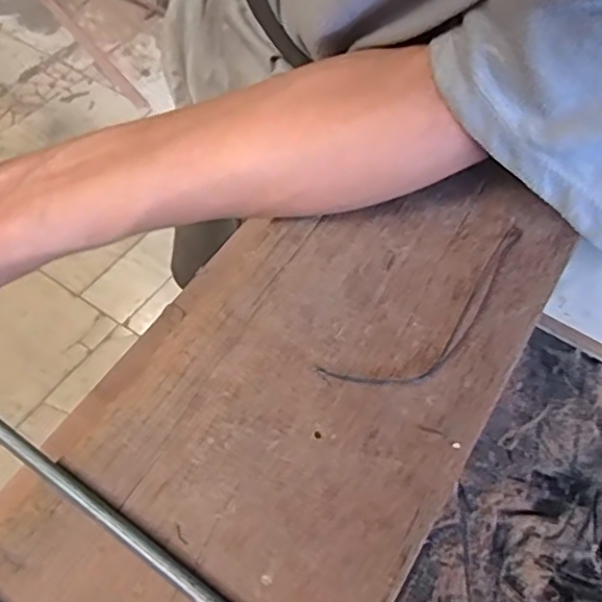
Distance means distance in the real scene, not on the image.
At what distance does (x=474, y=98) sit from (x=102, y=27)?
7.197 feet

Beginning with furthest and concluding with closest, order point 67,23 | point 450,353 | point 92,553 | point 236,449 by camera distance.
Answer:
point 67,23 → point 450,353 → point 236,449 → point 92,553

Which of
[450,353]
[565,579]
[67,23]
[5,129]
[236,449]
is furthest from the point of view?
[67,23]

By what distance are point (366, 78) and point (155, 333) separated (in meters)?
0.240

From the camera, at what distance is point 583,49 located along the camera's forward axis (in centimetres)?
22.5

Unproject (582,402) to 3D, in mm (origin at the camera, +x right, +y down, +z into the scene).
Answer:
(190, 69, 434)

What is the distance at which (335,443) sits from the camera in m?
0.257

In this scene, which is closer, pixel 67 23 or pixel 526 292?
pixel 526 292

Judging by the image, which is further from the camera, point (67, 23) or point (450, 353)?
point (67, 23)

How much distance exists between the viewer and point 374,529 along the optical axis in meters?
0.239

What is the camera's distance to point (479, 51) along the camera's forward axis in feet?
0.836

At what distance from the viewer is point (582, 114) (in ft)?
0.797

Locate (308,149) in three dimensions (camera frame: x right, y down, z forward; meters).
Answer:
(0.003, -0.066, 0.281)

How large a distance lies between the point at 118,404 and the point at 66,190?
0.318ft

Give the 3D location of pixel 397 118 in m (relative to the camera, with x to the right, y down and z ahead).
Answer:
(0.041, -0.078, 0.274)

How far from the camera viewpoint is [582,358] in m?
0.454

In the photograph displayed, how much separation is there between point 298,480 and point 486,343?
0.103 m

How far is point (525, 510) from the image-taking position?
15.54 inches

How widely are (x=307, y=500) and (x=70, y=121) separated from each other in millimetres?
1862

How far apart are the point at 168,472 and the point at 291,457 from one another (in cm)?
4.8

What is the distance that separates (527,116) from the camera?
9.95 inches

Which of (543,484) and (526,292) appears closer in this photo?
(526,292)

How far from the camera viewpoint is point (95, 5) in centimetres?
222.0
